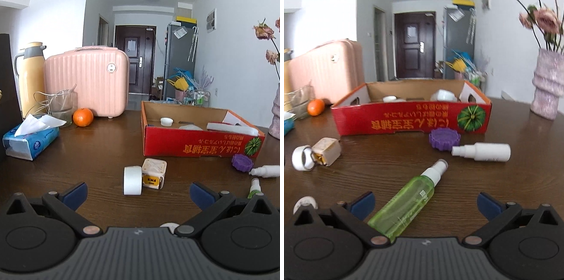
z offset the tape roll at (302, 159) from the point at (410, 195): 7.7 cm.
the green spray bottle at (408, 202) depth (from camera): 12.7 cm.
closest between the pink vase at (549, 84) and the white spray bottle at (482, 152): The white spray bottle.
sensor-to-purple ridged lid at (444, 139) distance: 26.8 cm.
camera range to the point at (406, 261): 4.1 cm.
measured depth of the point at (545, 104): 42.3 cm.
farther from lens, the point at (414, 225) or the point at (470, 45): The point at (470, 45).
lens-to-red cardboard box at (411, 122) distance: 31.1 cm.
